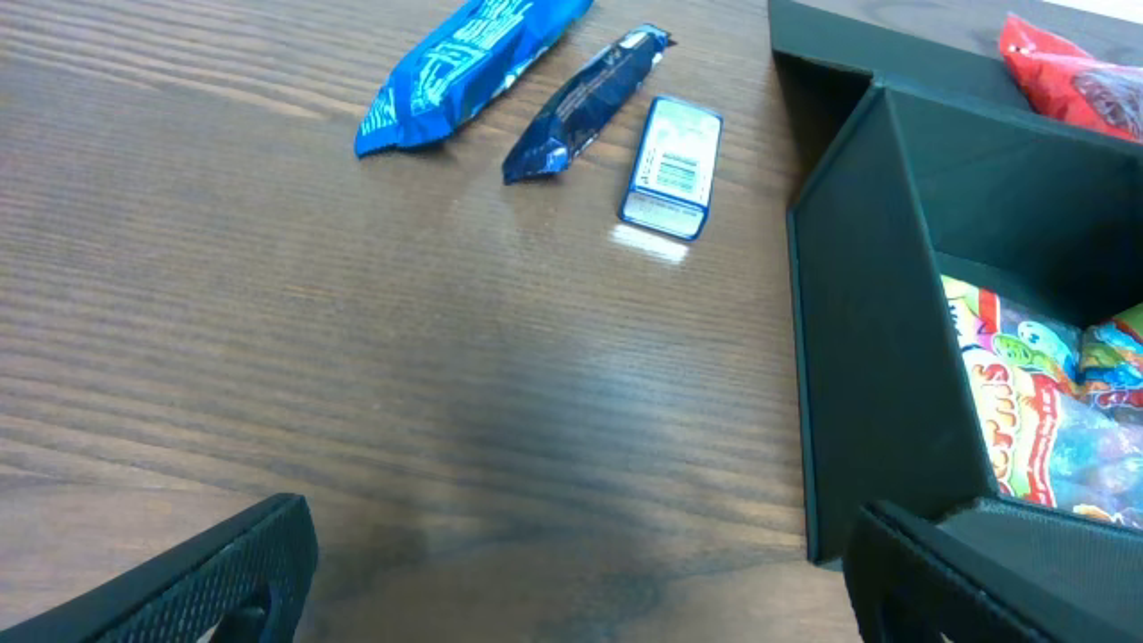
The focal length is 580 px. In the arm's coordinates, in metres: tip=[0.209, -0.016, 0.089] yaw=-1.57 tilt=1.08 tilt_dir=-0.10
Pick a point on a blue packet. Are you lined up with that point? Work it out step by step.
Blue packet: pixel (593, 95)
Where the gripper would land if it went straight down: (507, 618)
Error right in the picture ≈ 0.023 m
Error up in the picture ≈ 0.230 m
Picture right, in the arm's axes = (cos(yaw), sin(yaw)) = (cos(-1.57), sin(-1.57)) = (0.001, -1.000)
Picture up, in the arm's axes = (-sin(yaw), cos(yaw)) = (1.000, 0.001)
Move = error right × picture right + error up × picture up = 0.023 × (0.001, -1.000) + 0.230 × (1.000, 0.001) = (0.230, -0.023) m
Goal = tip + move = (0.209, -0.016) + (0.230, -0.023) = (0.439, -0.039) m
Distance to move = √(0.230² + (-0.023)²) = 0.231 m
Lined up (within 0.02 m)? 0.231 ≥ 0.02, so no
